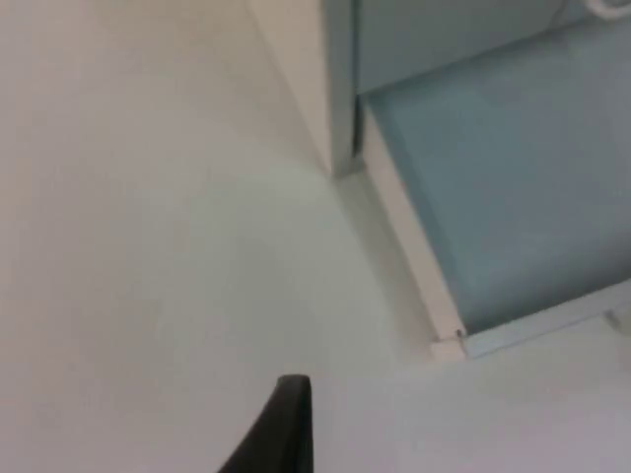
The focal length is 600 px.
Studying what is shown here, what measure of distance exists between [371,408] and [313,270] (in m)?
0.098

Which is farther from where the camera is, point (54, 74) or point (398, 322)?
point (54, 74)

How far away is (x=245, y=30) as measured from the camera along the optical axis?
479 mm

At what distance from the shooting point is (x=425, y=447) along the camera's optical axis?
37.1cm

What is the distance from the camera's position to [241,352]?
39.2cm

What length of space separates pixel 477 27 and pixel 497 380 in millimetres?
212

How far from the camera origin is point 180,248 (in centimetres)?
41.7

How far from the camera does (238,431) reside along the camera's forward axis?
37.5 cm

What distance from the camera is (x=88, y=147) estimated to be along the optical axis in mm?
446

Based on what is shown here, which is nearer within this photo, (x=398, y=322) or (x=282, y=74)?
(x=398, y=322)

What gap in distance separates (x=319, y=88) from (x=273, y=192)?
0.367 feet

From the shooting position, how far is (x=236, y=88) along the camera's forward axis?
461 millimetres

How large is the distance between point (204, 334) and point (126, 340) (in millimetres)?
50

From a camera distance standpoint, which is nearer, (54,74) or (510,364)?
(510,364)

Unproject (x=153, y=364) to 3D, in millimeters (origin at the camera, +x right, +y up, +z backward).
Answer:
(-107, -75, -390)

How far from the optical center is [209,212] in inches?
16.79

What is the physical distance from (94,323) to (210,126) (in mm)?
163

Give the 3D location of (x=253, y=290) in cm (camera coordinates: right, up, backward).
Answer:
(-4.4, -2.9, -40.6)

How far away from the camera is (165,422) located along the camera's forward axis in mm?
378

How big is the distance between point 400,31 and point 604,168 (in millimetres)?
218

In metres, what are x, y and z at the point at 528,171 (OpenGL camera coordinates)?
(0.149, 0.054, -0.432)
